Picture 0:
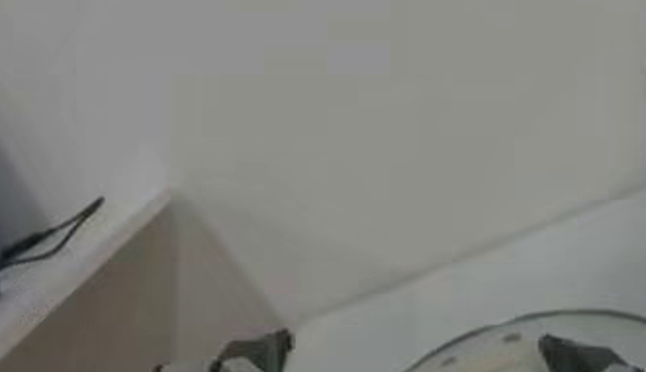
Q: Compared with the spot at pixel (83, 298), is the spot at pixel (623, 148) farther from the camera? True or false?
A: false
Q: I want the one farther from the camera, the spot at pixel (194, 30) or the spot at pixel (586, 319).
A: the spot at pixel (194, 30)
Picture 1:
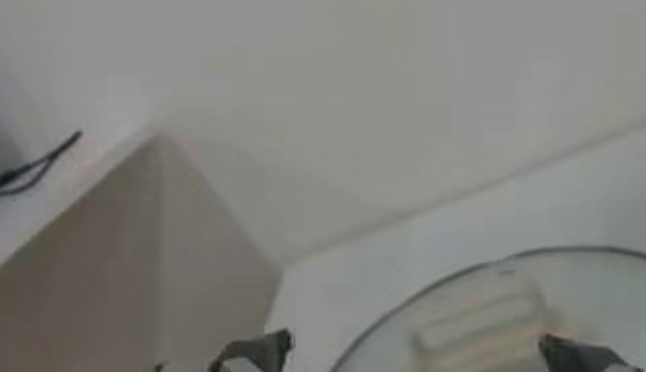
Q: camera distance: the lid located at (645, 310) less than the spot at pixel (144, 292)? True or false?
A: true
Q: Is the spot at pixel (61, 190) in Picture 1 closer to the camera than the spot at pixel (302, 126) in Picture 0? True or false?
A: true
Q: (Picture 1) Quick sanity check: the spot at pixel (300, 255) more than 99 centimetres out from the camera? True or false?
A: false
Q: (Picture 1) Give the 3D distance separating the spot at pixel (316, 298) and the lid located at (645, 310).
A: 30.6 centimetres
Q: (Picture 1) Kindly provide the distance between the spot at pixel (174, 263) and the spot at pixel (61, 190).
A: 23.6 centimetres
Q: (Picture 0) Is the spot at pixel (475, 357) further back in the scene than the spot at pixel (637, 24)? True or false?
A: false
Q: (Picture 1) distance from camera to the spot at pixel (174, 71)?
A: 66.7 centimetres
